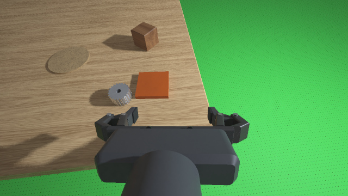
Where do I need to move, side to side and up and down, to be pointing at the cube at (145, 36) (cm)?
Lining up the fingers on the cube at (145, 36) means moving them 6.6 cm left and 9.0 cm up.
How far is the coaster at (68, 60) from me, looking through this camera (cm)?
The estimated depth of the coaster from the camera is 33.1 cm.
Need the left-right offset of the tile at (152, 85) wrt the fingertips. I need it in cm.
The left/right gap between the gripper fingers and the tile at (152, 85) measures 4.3 cm left.
do i go right to grab the coaster?
No.
From the fingertips, how far forward (along the gripper axis) is the gear (cm)?
Moving straight along its axis, the tool tip reaches the level of the gear after 7.3 cm.
In the wrist camera's image, what's the vertical gap between the coaster and the gripper's pointing direction (cm)?
On the wrist cam picture, the coaster is away from where the fingers aim, vertically, by 4.1 cm up.
